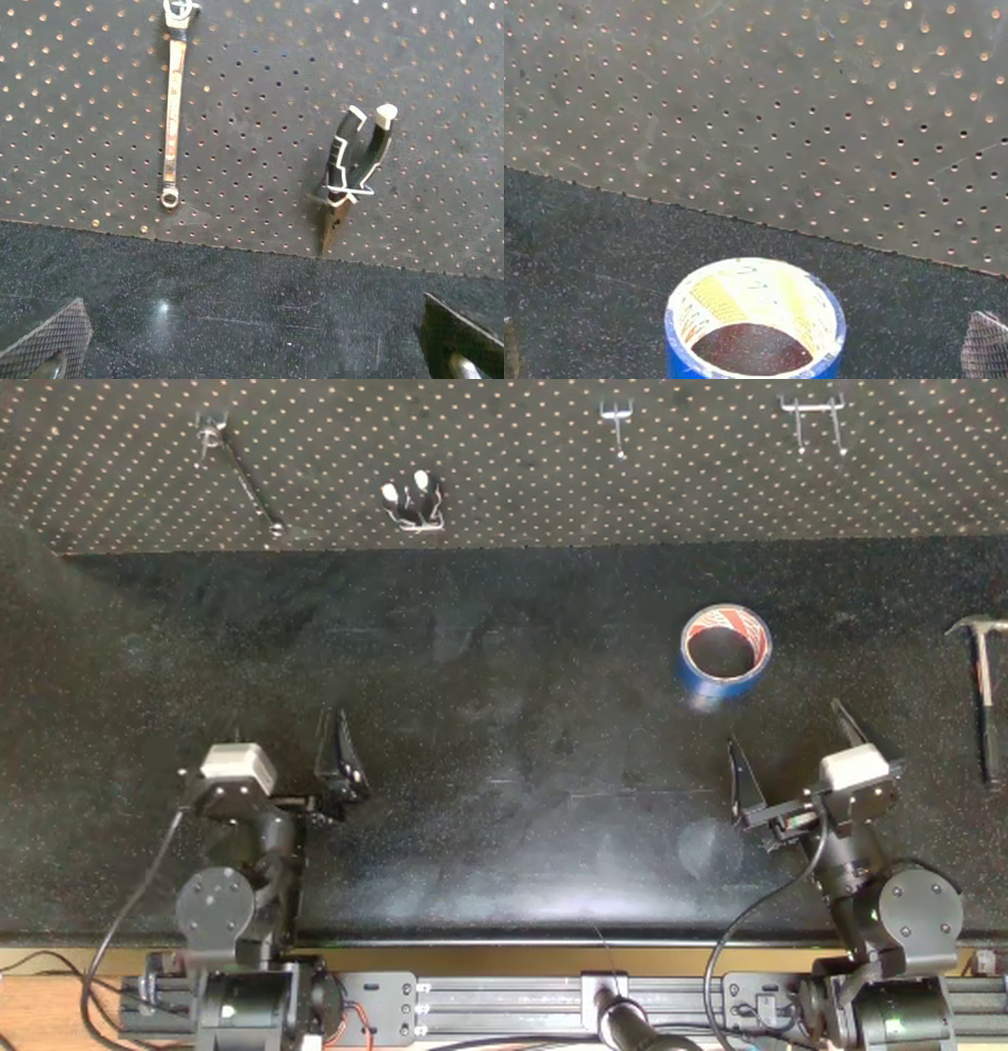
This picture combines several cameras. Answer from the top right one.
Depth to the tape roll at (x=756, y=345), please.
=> Looks like 29.8 centimeters.
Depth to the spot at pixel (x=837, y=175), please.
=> Looks like 36.6 centimeters.
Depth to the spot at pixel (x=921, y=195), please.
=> Looks like 35.4 centimeters.
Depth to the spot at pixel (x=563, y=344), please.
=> Looks like 29.0 centimeters.
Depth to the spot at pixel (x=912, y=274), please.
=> Looks like 36.1 centimeters.
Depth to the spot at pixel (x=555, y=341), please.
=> Looks like 29.1 centimeters.
